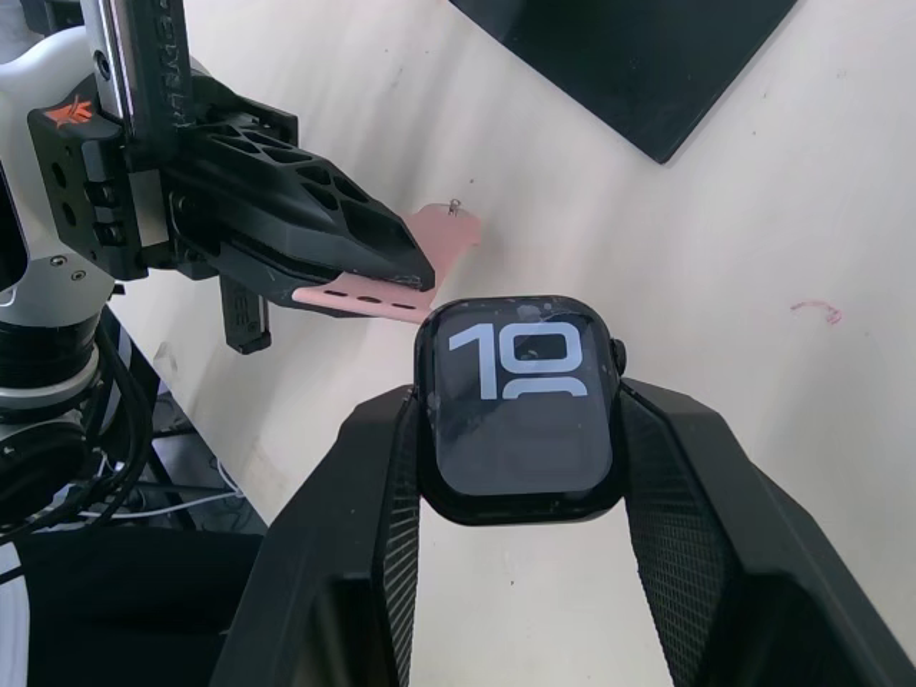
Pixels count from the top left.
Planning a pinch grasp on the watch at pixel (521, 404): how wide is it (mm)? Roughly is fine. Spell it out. Thirty-two millimetres.
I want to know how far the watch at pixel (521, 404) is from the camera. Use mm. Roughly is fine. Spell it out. Ninety-one millimetres.
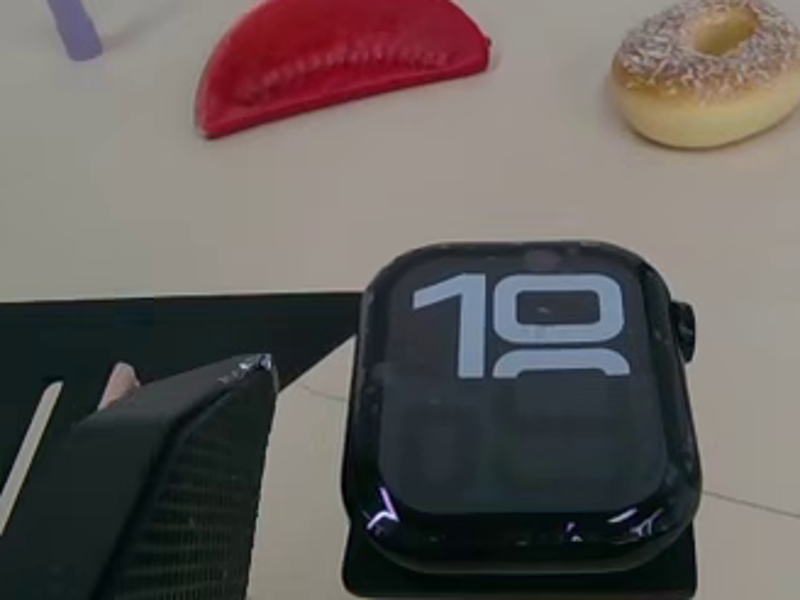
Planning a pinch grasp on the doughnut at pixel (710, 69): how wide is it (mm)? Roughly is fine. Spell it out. Eighty-four millimetres.
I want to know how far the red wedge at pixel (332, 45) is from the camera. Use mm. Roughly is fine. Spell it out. Four hundred sixty millimetres.
